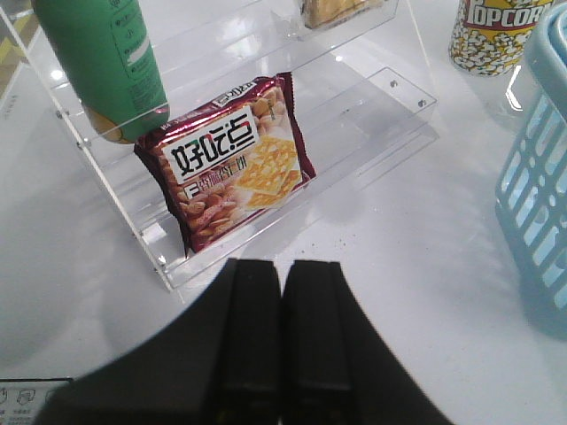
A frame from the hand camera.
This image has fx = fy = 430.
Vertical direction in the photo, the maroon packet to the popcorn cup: up.
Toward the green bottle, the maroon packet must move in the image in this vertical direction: up.
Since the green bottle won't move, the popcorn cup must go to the left in the image to meet it.
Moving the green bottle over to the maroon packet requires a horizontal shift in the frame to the right.
